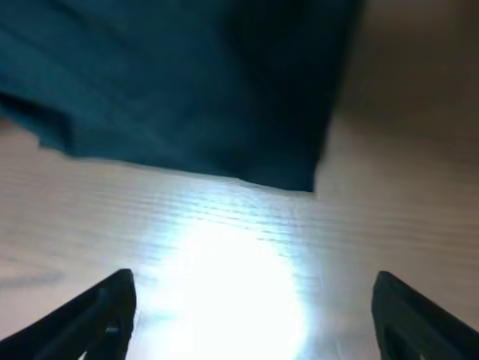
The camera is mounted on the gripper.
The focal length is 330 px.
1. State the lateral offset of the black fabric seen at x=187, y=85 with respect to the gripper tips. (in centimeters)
It comes to 3.5 cm to the left.
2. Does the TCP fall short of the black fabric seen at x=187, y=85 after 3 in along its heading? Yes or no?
Yes.
